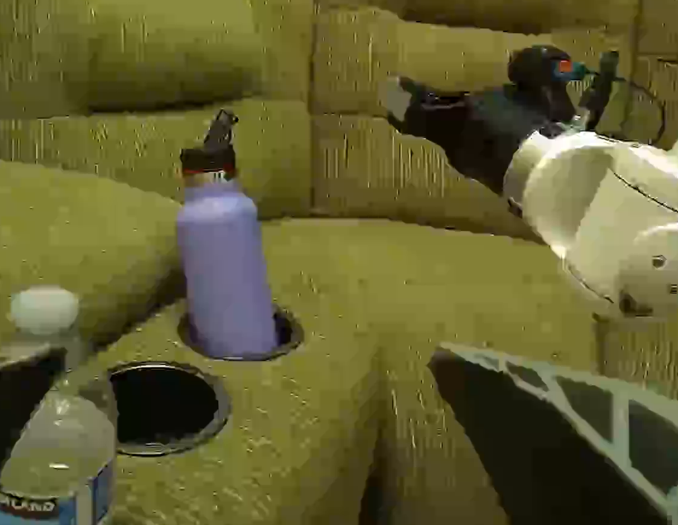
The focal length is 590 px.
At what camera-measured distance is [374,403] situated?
0.549 meters

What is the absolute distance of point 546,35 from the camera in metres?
1.180

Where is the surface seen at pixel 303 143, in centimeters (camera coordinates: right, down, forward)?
(-5.9, -21.9, 108.5)

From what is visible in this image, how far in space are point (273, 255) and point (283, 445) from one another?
0.461m

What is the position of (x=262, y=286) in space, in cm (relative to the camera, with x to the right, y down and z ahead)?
(-6.3, 2.2, 51.0)

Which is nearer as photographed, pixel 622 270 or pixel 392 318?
pixel 622 270

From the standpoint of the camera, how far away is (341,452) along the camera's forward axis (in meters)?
0.455

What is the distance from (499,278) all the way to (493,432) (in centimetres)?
81.5

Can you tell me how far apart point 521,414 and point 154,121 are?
866mm

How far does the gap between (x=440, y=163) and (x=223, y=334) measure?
737 mm

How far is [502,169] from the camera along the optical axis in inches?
17.10

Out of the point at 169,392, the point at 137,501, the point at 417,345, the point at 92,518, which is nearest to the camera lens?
the point at 92,518

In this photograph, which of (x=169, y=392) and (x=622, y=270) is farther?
(x=169, y=392)

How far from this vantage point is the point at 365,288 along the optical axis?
2.529 ft

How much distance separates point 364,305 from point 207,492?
0.405 meters

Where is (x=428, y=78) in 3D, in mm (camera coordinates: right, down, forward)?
(179, -350, 1120)

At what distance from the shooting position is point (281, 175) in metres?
1.041

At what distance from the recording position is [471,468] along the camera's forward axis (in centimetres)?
65.1

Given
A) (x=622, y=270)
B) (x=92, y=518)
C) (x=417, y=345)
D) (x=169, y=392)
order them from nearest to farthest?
(x=92, y=518) < (x=622, y=270) < (x=169, y=392) < (x=417, y=345)

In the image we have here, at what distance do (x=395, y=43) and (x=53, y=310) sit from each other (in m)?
1.014

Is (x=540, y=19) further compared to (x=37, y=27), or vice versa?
(x=540, y=19)

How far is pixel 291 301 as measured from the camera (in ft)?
1.928

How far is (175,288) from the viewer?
545mm
